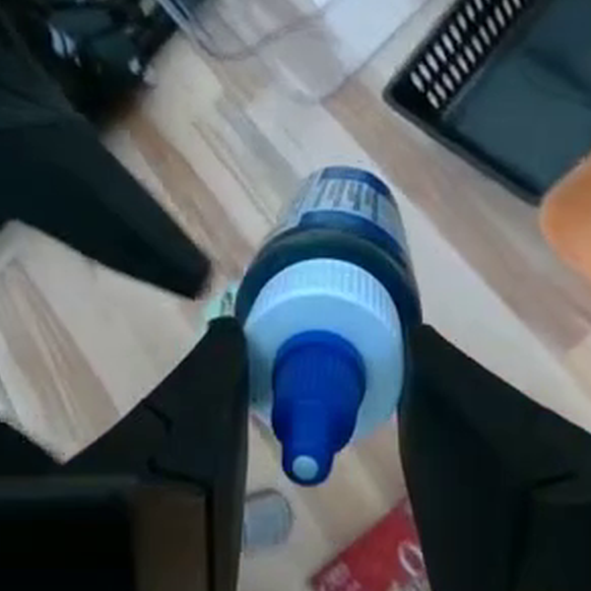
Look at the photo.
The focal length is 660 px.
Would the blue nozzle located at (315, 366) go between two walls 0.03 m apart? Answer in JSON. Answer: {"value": true}
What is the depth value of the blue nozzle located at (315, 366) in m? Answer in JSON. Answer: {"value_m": 0.093}
